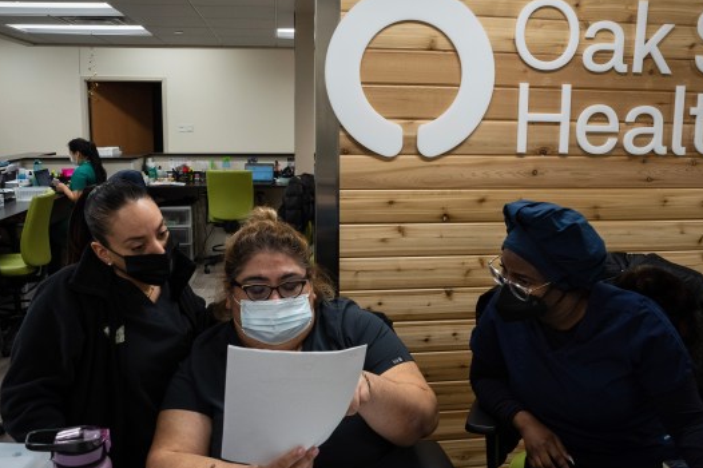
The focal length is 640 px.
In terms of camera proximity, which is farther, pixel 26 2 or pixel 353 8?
pixel 26 2

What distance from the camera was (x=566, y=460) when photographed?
163 centimetres

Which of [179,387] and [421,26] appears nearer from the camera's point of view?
[179,387]

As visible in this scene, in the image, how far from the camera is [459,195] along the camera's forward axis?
7.84 ft

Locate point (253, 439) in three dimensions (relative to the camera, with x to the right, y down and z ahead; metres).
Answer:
(-0.19, 0.39, 1.20)

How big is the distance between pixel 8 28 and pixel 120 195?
7426 millimetres

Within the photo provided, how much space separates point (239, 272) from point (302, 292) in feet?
0.55

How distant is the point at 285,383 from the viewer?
114 centimetres

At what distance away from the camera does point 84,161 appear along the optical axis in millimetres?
6335

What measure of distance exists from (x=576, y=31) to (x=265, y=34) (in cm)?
614

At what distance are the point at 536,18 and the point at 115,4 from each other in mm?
4947

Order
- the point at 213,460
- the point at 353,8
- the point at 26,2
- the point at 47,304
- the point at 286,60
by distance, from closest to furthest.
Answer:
the point at 213,460
the point at 47,304
the point at 353,8
the point at 26,2
the point at 286,60

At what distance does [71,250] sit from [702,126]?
2.30 meters

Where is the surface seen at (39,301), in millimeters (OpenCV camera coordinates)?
(-765, 166, 1584)

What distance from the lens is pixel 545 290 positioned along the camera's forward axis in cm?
167

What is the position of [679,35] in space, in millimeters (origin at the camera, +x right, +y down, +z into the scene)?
(1233, -745, 2414)

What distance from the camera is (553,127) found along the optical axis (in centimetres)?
240

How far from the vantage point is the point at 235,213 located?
7.11 metres

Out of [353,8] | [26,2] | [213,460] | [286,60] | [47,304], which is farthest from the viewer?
[286,60]

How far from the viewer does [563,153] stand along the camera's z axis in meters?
2.42

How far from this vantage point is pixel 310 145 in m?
7.06

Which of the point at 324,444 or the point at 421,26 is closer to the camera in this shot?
the point at 324,444

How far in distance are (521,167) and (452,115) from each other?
1.11 feet
